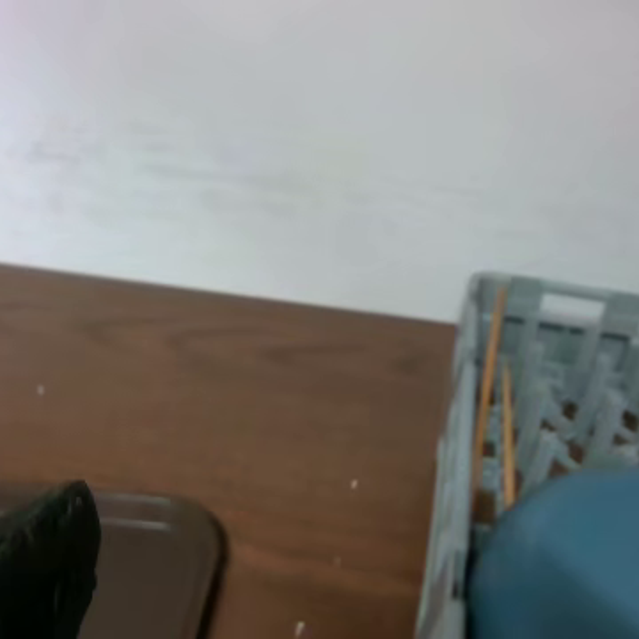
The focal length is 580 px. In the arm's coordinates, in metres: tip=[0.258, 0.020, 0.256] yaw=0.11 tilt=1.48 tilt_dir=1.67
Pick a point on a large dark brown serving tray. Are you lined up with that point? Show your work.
Large dark brown serving tray: pixel (157, 531)
Going straight down, the gripper lands: below the picture
Error right in the picture: about -0.127 m
Error up in the picture: about 0.201 m
Picture right, in the arm's axes = (cos(yaw), sin(yaw)) = (cos(0.11), sin(0.11)) = (0.994, 0.110)
Picture up, in the arm's axes = (-sin(yaw), cos(yaw)) = (-0.110, 0.994)
Move = error right * picture right + error up * picture up = -0.127 * (0.994, 0.110) + 0.201 * (-0.110, 0.994) = (-0.148, 0.186) m
Goal = tip + move = (0.258, 0.020) + (-0.148, 0.186) = (0.110, 0.206) m
Distance to move = sqrt((-0.148)^2 + 0.186^2) = 0.238 m
Lined up (within 0.02 m)? 0.238 >= 0.02, so no
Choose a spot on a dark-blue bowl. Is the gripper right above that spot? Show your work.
Dark-blue bowl: pixel (581, 551)
Going straight down, the gripper lands: below the picture
Error right in the picture: about 0.118 m
Error up in the picture: about 0.127 m
Picture right, in the arm's axes = (cos(yaw), sin(yaw)) = (cos(0.11), sin(0.11)) = (0.994, 0.110)
Picture up, in the arm's axes = (-sin(yaw), cos(yaw)) = (-0.110, 0.994)
Move = error right * picture right + error up * picture up = 0.118 * (0.994, 0.110) + 0.127 * (-0.110, 0.994) = (0.103, 0.139) m
Goal = tip + move = (0.258, 0.020) + (0.103, 0.139) = (0.361, 0.159) m
Distance to move = sqrt(0.103^2 + 0.139^2) = 0.173 m
Lined up (within 0.02 m)? 0.173 >= 0.02, so no
